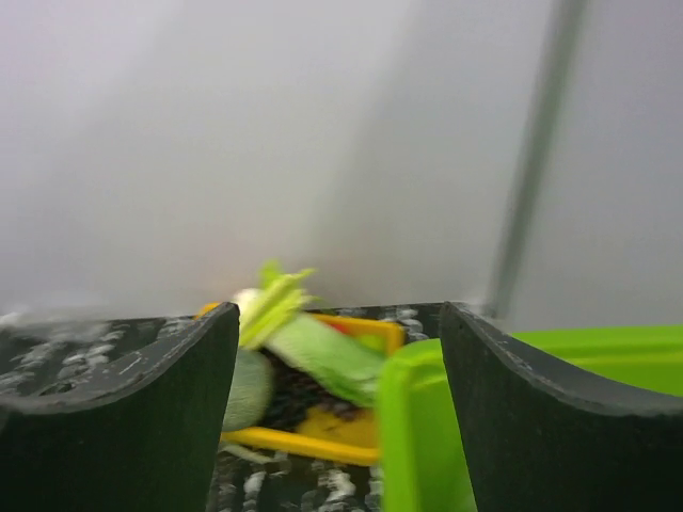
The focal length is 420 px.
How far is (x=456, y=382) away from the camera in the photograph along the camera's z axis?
129 mm

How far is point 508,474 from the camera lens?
9.0 cm

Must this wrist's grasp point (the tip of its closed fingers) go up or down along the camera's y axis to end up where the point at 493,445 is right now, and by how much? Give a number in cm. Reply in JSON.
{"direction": "down", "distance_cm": 2.4}

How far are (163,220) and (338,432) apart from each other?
456 millimetres

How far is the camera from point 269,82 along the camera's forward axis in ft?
1.903

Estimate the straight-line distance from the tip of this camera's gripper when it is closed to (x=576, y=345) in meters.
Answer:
0.233

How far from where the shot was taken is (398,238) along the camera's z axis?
75.4 centimetres

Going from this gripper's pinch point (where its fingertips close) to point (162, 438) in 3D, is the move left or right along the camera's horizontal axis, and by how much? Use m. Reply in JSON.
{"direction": "left", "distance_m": 0.036}

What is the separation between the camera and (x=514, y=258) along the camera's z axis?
0.755 metres

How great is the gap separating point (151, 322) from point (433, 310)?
57.1cm

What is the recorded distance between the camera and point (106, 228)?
723mm

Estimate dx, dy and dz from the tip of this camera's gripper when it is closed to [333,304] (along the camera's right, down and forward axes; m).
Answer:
(-0.023, 0.070, 0.707)

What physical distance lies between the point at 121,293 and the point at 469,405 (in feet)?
2.800

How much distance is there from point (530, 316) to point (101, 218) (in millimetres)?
754

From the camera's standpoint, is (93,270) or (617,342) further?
(93,270)

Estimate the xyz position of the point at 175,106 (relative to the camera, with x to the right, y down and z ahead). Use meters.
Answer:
(-0.244, -0.222, 0.596)

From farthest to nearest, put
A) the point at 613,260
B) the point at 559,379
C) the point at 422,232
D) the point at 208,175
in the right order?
the point at 422,232
the point at 208,175
the point at 613,260
the point at 559,379

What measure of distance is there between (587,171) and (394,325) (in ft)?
1.219

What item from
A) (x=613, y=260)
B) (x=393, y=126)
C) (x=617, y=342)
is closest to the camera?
(x=617, y=342)

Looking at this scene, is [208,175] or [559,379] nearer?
[559,379]

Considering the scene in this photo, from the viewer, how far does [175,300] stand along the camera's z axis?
0.836 metres

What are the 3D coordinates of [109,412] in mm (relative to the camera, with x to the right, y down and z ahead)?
(-38, 24, 66)

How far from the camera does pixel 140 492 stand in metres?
0.077

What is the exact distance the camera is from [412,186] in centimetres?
68.7

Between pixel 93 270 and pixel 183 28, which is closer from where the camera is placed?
pixel 183 28

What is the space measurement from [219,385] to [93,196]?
2.260 feet

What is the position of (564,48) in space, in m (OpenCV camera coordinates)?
(0.282, -0.274, 0.533)
